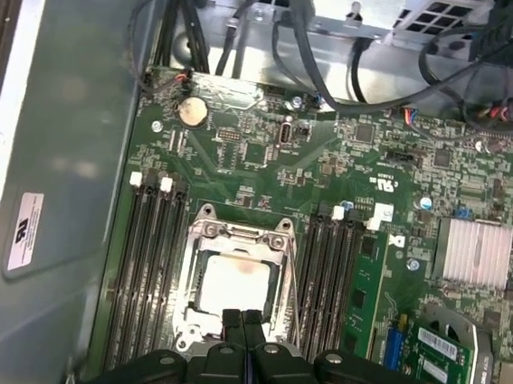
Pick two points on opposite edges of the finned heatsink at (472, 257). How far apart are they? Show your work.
Real size ~ 4.3 cm
Edges: (468, 284), (478, 221)
Size in pixels = sqrt((478 - 468)**2 + (284 - 221)**2) = 64 px
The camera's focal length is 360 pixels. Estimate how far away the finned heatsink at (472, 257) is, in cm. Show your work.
Distance from the camera = focal length * real size / size in pixels = 360 * 4.3 / 64 = 24.2 cm
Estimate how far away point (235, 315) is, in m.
0.144
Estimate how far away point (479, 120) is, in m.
0.252
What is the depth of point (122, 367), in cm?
10.2
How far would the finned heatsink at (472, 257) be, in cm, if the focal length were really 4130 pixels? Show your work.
Distance from the camera = focal length * real size / size in pixels = 4130 * 4.3 / 64 = 277.5 cm
